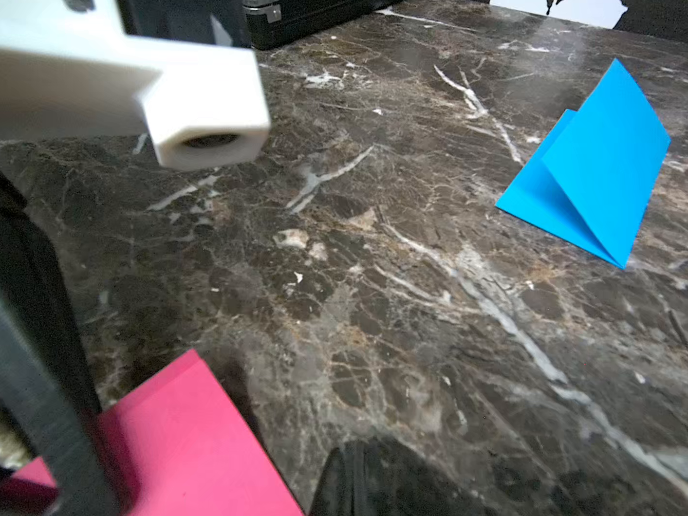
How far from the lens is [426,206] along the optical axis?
170 mm

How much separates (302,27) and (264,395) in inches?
12.16

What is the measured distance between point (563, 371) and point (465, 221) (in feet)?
0.24

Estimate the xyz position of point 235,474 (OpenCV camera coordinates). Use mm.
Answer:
(-30, 56, 89)

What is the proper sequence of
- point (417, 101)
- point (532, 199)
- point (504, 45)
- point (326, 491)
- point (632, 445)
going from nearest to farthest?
1. point (326, 491)
2. point (632, 445)
3. point (532, 199)
4. point (417, 101)
5. point (504, 45)

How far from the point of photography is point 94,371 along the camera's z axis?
11.9 centimetres

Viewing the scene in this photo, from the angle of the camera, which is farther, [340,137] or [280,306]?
[340,137]

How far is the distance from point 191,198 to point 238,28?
0.11m

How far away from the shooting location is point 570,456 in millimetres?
99

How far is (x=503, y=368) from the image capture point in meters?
0.12

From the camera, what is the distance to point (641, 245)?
151 mm

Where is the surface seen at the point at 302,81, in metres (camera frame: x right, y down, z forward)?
(-0.032, -0.128, 0.262)

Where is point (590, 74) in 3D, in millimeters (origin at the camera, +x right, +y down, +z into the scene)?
(195, -134, 260)

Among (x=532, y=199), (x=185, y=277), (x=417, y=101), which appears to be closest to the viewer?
(x=185, y=277)

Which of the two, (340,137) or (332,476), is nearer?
(332,476)

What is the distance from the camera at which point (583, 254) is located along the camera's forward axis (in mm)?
149

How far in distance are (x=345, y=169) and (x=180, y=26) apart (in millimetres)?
120

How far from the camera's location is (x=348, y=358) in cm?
12.0

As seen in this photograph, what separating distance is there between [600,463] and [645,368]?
0.04m

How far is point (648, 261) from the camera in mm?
145

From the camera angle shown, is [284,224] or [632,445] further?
[284,224]

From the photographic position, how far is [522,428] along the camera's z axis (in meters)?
0.10

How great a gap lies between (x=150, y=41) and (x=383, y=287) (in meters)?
0.10
